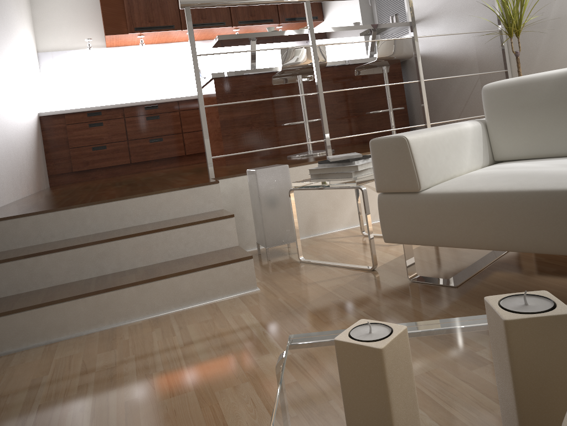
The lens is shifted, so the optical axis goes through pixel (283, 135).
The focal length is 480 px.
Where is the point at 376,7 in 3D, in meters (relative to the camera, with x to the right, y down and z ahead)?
(1.03, -1.41, 5.38)

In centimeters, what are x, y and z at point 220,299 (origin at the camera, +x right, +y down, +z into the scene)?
(-26, 68, 201)

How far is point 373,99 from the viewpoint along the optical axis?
4593mm

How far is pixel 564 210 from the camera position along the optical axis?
1343 mm

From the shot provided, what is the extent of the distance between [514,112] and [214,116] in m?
2.78

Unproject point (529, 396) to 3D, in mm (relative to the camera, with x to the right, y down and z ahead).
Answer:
(234, 248, 461)

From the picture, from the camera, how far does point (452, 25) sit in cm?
406

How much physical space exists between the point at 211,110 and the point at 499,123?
2814 mm

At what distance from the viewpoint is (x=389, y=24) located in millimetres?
4489

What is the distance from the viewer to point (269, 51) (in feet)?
22.1

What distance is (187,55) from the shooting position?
6.36 metres

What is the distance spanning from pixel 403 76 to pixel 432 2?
2.71 ft

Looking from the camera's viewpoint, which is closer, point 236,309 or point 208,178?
point 236,309

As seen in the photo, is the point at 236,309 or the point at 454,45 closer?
the point at 236,309

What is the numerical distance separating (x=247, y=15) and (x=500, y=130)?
442 centimetres

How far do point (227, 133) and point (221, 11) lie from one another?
7.64ft

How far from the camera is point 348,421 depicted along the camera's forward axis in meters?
0.58

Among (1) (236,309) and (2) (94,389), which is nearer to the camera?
(2) (94,389)

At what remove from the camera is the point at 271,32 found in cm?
411

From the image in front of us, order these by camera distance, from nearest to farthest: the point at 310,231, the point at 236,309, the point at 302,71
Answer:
the point at 236,309, the point at 310,231, the point at 302,71

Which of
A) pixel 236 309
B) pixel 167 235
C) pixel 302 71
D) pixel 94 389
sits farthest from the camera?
pixel 302 71

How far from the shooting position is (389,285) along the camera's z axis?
189 cm

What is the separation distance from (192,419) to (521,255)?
1487mm
